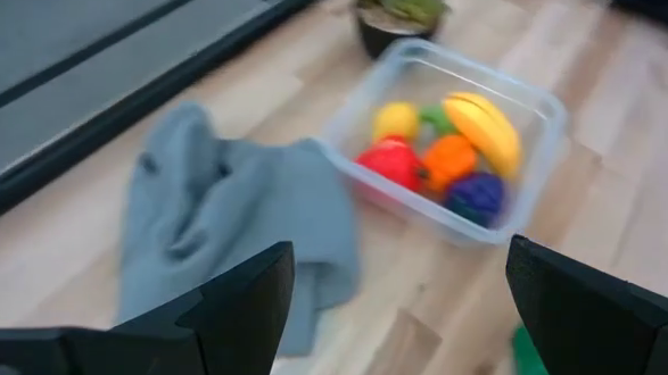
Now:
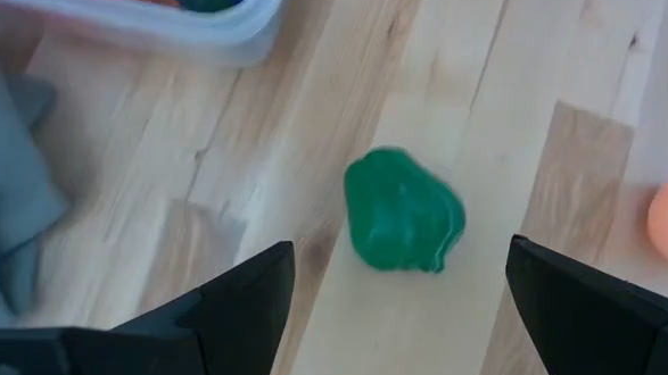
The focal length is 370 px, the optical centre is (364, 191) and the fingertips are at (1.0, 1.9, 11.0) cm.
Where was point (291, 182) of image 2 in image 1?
[473, 322]
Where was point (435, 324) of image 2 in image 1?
out of view
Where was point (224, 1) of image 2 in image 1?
[474, 218]
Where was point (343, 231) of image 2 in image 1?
[502, 366]
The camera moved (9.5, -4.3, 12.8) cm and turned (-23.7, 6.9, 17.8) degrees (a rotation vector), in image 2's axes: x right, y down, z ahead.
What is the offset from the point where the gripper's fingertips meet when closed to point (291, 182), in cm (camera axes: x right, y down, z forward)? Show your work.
In image 1: (473, 322)
Lens distortion: small
Corrected for the turn = (473, 322) rotated by (23.7, -6.9, -17.8) degrees = (432, 135)
Shift in x = 432 - 291 = 141 px
Pixels from centre = 432 - 364 = 68 px
Depth = (focal length * move right - pixels from centre * move ahead) / shift = (370 * 9.5 - 68 * 12.8) / 141 = (3515 - 870.4) / 141 = 2644.6 / 141 = 18.8 cm
Right of the camera = (x - centre x) * depth / focal length = (291 - 364) * 18.8 / 370 = -3.7 cm
Down from the camera = (y - centre y) * depth / focal length = (182 - 191) * 18.8 / 370 = -0.5 cm
Offset = (right, down, depth) - fingertips = (-3.7, -0.5, 18.8) - (1.0, 1.9, 11.0) = (-4.7, -2.4, 7.8) cm
Between the fingers? no
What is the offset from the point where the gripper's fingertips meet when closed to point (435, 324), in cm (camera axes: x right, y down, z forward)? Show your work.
In image 1: out of view, so can't triangulate
Depth ≈ 18.0 cm
Right of the camera = (x - centre x) * depth / focal length = (435 - 364) * 18.0 / 370 = 3.5 cm
Down from the camera = (y - centre y) * depth / focal length = (324 - 191) * 18.0 / 370 = 6.5 cm
Offset = (right, down, depth) - fingertips = (3.5, 6.5, 18.0) - (1.0, 1.9, 11.0) = (2.5, 4.6, 7.0) cm
Between the fingers? no
